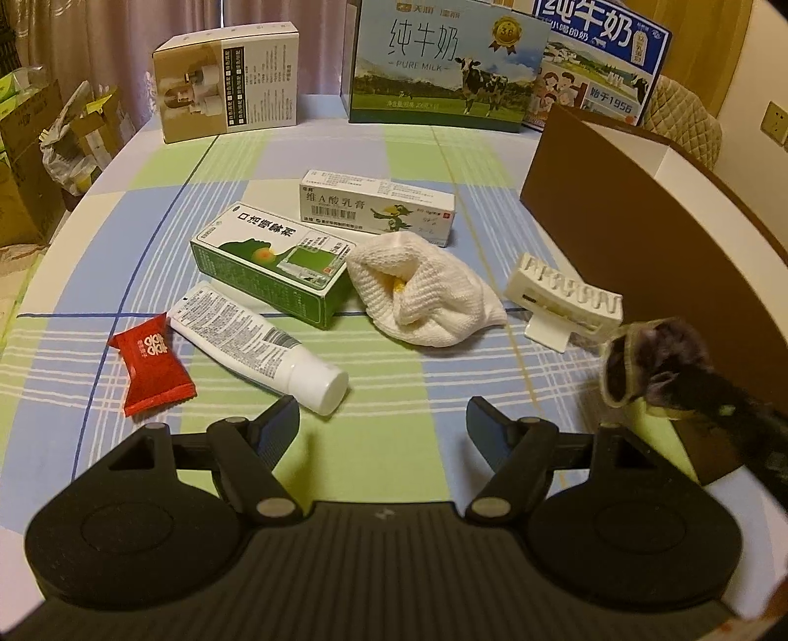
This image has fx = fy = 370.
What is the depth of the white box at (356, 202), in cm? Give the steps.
Real size ≈ 12.4 cm
Opposite edges: (300, 192), (452, 220)
Size in pixels = √((452 - 300)² + (220 - 192)²) = 155 px
Depth = focal length · real size / size in pixels = 370 · 12.4 / 155 = 29.6 cm
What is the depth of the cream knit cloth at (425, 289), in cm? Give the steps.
Real size ≈ 7.5 cm
Opposite edges: (398, 231), (451, 344)
Size in pixels = √((451 - 398)² + (344 - 231)²) = 125 px
Depth = focal length · real size / size in pixels = 370 · 7.5 / 125 = 22.2 cm
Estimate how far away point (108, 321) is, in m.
0.214
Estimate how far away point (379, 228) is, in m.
0.296
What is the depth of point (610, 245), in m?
0.259
